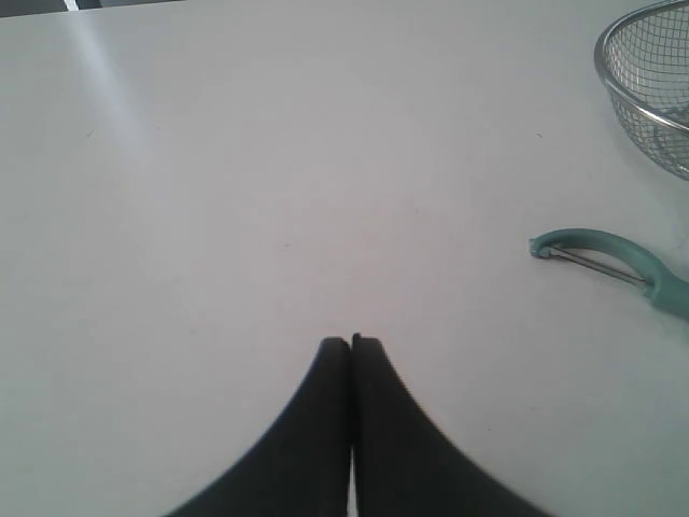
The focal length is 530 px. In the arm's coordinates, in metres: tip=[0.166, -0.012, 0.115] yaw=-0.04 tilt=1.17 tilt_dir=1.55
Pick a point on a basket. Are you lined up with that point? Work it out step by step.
Basket: at (642, 51)
Going straight down, the gripper lands: below the image
Offset right in the image ≈ 0.213 m
Offset up in the image ≈ 0.315 m
Image right, in the arm's axes = (cos(yaw), sin(yaw)) = (cos(-0.04), sin(-0.04)) = (0.999, -0.040)
Image up, in the arm's axes = (-sin(yaw), cos(yaw)) = (0.040, 0.999)
Move = offset right × image right + offset up × image up = 0.213 × (0.999, -0.040) + 0.315 × (0.040, 0.999) = (0.225, 0.306) m
New position = tip + move = (0.166, -0.012) + (0.225, 0.306) = (0.391, 0.294) m
Distance to move = √(0.225² + 0.306²) = 0.380 m
Lined up (within 0.02 m)? 0.380 ≥ 0.02, so no
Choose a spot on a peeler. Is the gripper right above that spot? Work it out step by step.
Peeler: at (665, 290)
Going straight down, the gripper lands: below the image
Offset right in the image ≈ 0.161 m
Offset up in the image ≈ 0.120 m
Image right, in the arm's axes = (cos(yaw), sin(yaw)) = (cos(-0.04), sin(-0.04)) = (0.999, -0.040)
Image up, in the arm's axes = (-sin(yaw), cos(yaw)) = (0.040, 0.999)
Move = offset right × image right + offset up × image up = 0.161 × (0.999, -0.040) + 0.120 × (0.040, 0.999) = (0.166, 0.113) m
New position = tip + move = (0.166, -0.012) + (0.166, 0.113) = (0.332, 0.101) m
Distance to move = √(0.166² + 0.113²) = 0.201 m
Lined up (within 0.02 m)? 0.201 ≥ 0.02, so no
